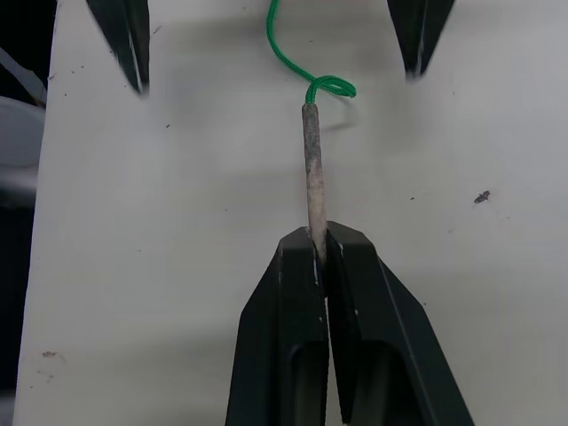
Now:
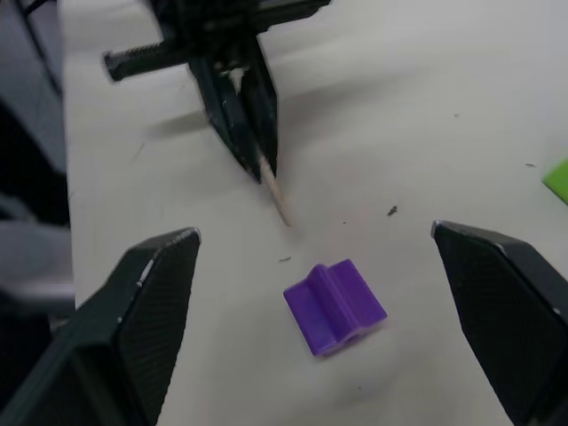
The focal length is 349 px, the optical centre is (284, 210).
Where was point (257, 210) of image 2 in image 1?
[292, 178]
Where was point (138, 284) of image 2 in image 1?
on the gripper
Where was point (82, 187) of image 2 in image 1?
[63, 102]
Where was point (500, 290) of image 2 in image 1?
on the gripper
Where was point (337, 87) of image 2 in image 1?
hidden
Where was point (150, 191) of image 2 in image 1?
[151, 123]
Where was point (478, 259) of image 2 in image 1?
on the gripper
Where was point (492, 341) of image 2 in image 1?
on the gripper
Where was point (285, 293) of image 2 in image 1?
moved
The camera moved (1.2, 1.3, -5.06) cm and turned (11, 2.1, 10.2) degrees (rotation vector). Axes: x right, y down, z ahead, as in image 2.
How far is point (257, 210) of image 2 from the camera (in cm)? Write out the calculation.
In image 1: (292, 178)
Lens distortion: small
With the camera's turn undone = (292, 178) rotated by (-11, -2.1, -10.2) degrees = (279, 245)
Disparity in y = 245 - 210 = 35 px
Pixels from centre = 245 - 210 = 35 px
Depth = (focal length × move down - pixels from centre × move ahead) / disparity = (349 × 1.3 - 35 × (-5.06)) / 35 = (453.7 - (-177.1)) / 35 = 630.8 / 35 = 18.0 cm
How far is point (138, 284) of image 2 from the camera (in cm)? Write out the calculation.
In image 1: it moves with the camera, so can't triangulate
Depth by eye ≈ 6.5 cm
